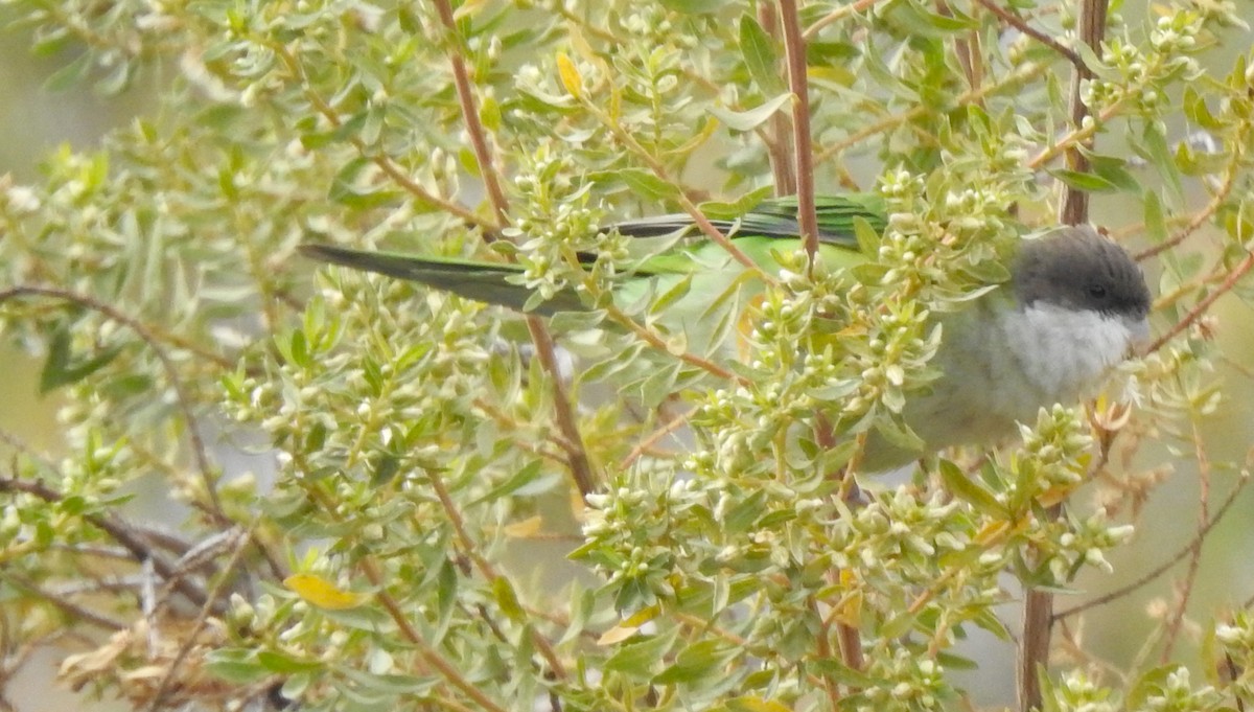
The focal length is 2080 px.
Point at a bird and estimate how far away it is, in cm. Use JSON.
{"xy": [977, 344], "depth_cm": 48.2}
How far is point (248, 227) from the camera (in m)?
0.481
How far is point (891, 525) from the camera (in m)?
0.350
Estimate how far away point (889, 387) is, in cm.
34.9
